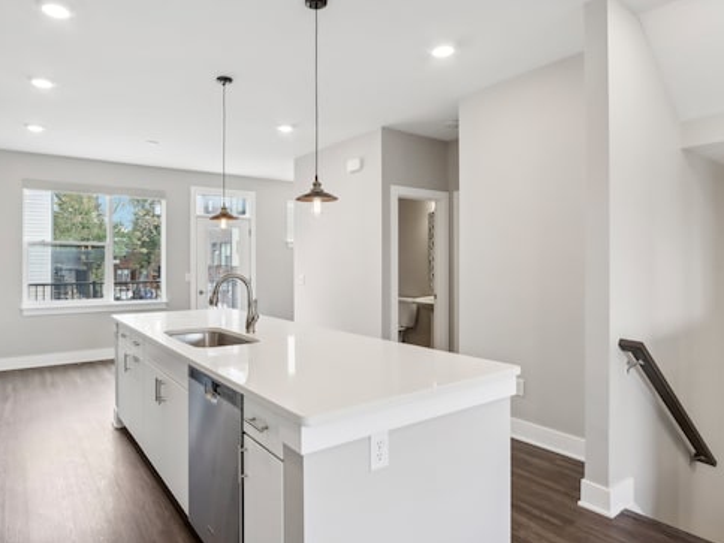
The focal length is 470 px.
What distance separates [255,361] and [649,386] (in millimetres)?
2274

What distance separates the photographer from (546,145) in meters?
3.33

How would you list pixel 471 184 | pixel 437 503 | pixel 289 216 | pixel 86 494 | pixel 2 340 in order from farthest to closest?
1. pixel 289 216
2. pixel 2 340
3. pixel 471 184
4. pixel 86 494
5. pixel 437 503

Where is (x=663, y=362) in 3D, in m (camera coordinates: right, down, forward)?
(1.77, 0.54, 2.98)

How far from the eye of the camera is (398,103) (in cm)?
403

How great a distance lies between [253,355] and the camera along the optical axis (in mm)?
2137

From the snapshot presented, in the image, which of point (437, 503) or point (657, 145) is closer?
point (437, 503)

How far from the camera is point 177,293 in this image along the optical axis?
21.3 ft

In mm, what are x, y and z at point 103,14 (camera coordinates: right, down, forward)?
(-1409, -1404, 2387)

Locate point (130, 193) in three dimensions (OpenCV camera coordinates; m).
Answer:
(-3.14, -1.05, 6.03)

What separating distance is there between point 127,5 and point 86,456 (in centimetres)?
281

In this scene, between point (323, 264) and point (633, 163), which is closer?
point (633, 163)

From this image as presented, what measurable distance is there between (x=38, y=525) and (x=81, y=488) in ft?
1.26

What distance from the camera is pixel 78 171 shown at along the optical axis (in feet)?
18.6

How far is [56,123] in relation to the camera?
4219mm

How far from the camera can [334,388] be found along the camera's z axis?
1621mm

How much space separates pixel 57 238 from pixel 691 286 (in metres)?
6.45

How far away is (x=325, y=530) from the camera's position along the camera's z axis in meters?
1.42

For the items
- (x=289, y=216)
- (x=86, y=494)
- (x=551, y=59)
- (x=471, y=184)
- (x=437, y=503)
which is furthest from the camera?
(x=289, y=216)

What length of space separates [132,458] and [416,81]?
3.35 meters

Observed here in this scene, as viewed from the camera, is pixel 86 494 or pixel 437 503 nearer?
pixel 437 503

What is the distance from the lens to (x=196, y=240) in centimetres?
664

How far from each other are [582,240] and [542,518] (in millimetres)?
1665
